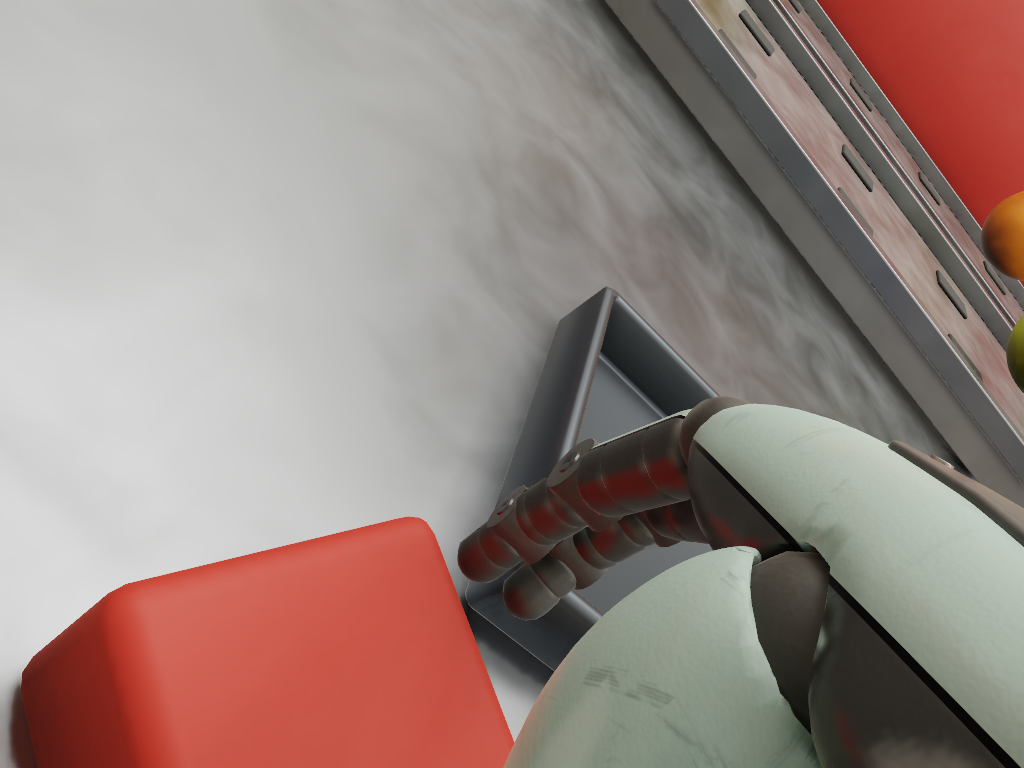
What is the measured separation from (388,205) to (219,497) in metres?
0.143

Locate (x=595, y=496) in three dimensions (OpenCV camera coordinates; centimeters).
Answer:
(1.5, 2.1, 14.4)

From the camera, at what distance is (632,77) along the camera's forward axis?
0.572 metres

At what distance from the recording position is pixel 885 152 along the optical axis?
3.048ft

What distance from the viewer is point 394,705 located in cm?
14.1

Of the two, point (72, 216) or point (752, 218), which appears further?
point (752, 218)

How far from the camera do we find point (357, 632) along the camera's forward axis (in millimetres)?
142

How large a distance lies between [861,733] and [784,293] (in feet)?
1.806

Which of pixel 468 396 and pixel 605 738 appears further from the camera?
pixel 468 396

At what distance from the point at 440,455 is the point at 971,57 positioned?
1.226m

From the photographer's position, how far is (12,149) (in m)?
0.199

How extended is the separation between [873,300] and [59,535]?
0.614 metres

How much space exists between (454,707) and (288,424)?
98mm

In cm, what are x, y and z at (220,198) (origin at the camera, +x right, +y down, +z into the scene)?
(-8.9, -5.6, 23.9)

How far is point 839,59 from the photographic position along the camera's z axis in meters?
1.188

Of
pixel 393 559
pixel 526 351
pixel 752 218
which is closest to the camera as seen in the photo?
pixel 393 559

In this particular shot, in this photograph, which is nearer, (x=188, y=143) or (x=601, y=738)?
(x=601, y=738)

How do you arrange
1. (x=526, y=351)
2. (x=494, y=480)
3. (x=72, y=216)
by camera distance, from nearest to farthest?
(x=72, y=216) < (x=494, y=480) < (x=526, y=351)

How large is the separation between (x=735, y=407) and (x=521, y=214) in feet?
0.863

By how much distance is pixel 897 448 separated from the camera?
3.50 inches

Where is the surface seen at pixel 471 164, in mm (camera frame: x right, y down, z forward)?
(-18, -99, 353)

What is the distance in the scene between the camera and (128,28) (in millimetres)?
247

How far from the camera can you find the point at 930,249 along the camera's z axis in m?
0.907
